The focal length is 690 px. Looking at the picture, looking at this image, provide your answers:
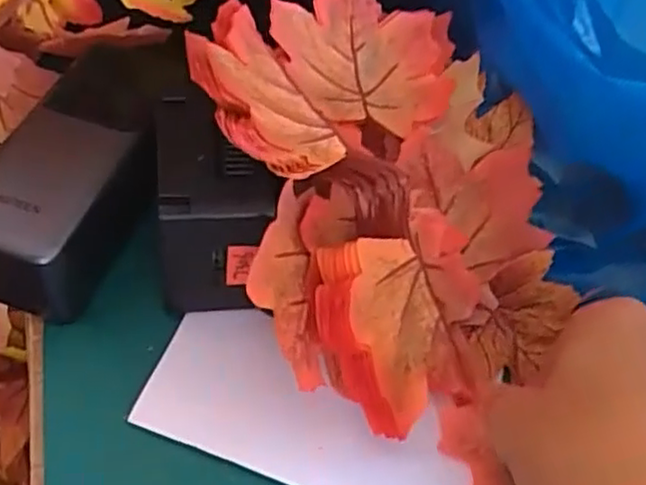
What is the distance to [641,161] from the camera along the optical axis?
0.287 metres

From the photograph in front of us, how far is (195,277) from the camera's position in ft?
1.000

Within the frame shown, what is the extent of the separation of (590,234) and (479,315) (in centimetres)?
7.1

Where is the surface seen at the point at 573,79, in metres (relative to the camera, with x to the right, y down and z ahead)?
(0.099, -0.064, 0.274)

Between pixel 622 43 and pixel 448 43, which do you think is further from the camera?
pixel 448 43

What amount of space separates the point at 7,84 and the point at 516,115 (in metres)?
0.242

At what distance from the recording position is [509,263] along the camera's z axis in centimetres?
32.7

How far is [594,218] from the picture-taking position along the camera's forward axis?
1.094 feet

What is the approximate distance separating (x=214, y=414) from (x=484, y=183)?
0.164 metres

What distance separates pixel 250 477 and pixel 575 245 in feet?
0.622

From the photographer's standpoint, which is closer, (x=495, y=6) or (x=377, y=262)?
(x=377, y=262)

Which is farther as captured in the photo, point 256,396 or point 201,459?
point 256,396

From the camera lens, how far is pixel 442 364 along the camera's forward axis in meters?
0.284

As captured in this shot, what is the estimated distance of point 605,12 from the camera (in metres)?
0.260

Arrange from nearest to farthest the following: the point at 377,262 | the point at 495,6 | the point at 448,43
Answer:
the point at 377,262 < the point at 495,6 < the point at 448,43

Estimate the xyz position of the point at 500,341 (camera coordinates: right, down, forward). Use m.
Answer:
(0.081, 0.045, 0.318)

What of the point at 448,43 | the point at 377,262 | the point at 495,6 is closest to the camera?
the point at 377,262

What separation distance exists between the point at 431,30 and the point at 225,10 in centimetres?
11.8

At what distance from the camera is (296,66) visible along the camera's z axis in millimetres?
315

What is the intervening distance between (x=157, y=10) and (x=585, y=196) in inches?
9.13

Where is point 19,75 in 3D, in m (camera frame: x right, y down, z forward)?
(-0.150, -0.083, 0.331)

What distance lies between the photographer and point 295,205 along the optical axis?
0.915 feet

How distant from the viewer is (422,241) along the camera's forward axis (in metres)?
0.303
